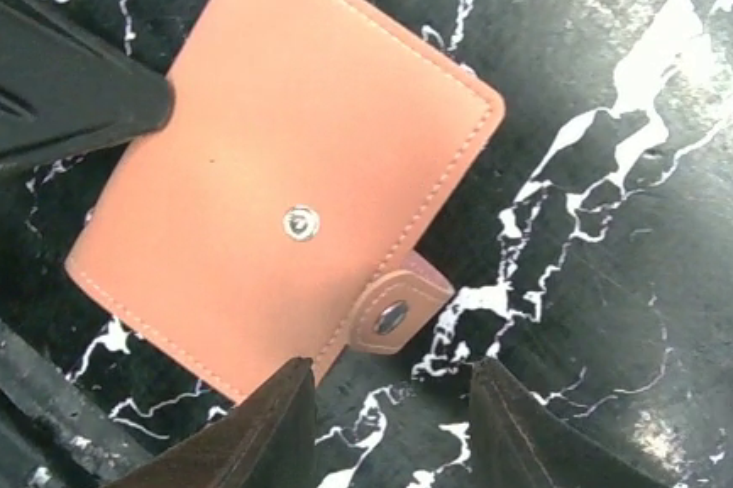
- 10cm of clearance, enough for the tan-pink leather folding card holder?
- Yes
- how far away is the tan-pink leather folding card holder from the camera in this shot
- About 18.2cm
